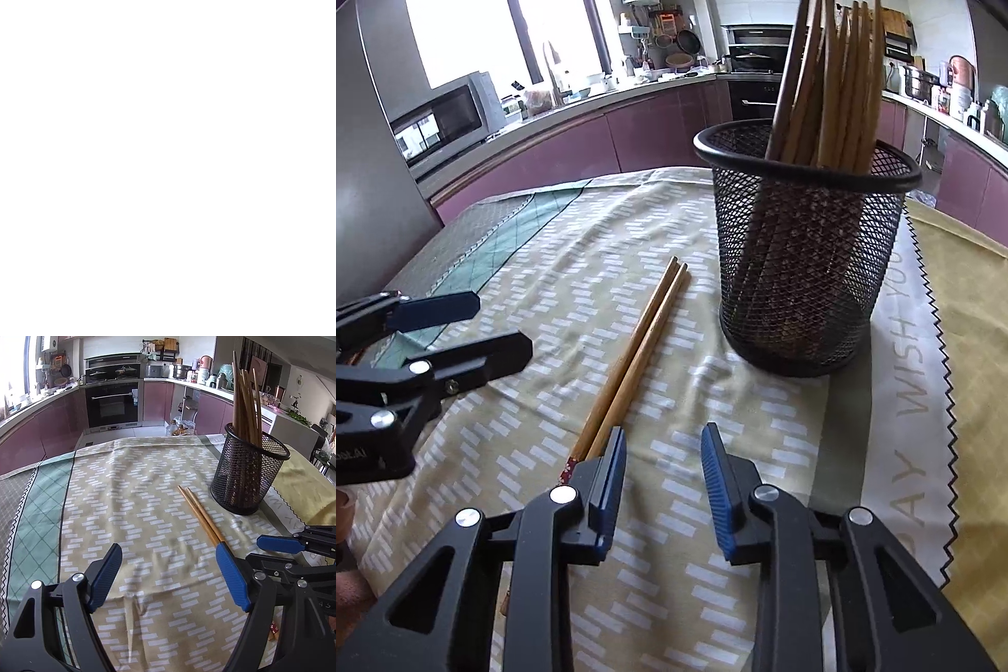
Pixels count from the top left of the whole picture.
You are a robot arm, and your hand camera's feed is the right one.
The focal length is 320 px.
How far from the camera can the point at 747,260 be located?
0.11 metres

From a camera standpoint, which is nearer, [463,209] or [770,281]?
[770,281]

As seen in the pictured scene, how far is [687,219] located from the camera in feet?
0.83

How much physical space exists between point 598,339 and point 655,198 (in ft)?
0.56

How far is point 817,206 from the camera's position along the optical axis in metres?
0.08

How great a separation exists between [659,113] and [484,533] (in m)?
1.65

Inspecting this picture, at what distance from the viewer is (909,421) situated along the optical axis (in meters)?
0.11

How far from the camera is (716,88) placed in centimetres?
171.7

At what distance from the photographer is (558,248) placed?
0.25 m

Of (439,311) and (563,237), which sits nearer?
(439,311)

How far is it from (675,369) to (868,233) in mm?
105

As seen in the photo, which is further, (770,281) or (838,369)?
(838,369)

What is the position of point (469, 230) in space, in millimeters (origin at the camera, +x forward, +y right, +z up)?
(354, -273, 151)

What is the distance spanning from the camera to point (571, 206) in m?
0.32

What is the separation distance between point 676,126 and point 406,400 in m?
1.78

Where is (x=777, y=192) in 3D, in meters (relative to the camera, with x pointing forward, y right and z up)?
(0.084, 0.031, 0.043)

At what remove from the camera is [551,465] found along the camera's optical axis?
128 millimetres
